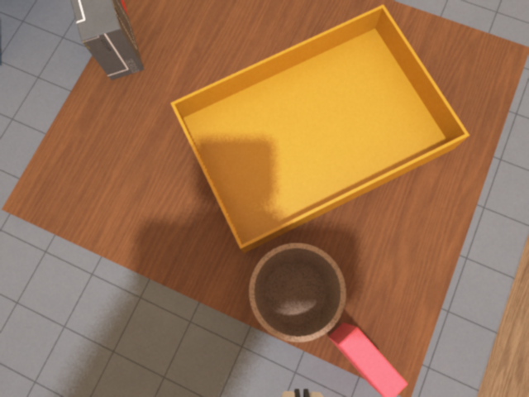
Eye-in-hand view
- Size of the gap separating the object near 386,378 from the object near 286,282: 8 millimeters
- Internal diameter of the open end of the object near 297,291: 52 millimeters
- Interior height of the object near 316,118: 25 millimeters
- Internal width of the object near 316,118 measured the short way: 116 millimeters
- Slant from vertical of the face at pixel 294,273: 90 degrees
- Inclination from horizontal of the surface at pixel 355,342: 0 degrees
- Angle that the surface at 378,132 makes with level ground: 0 degrees
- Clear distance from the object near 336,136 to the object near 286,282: 13 millimeters
